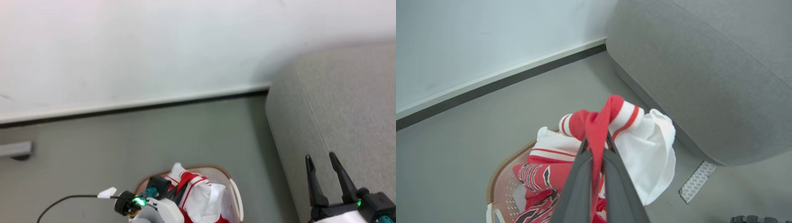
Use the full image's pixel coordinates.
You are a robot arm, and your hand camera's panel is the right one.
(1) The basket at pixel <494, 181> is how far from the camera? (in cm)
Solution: Its depth is about 26.9 cm.
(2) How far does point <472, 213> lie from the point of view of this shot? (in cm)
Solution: Roughly 35.9 cm.
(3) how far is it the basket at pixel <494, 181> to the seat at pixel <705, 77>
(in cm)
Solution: About 46.8 cm apart.
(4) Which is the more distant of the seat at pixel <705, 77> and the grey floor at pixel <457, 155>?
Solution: The grey floor, by depth.
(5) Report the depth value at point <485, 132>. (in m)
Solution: 0.464 m from the camera.
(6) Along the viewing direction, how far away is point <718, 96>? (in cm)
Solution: Point <718, 96> sits about 31.0 cm away.
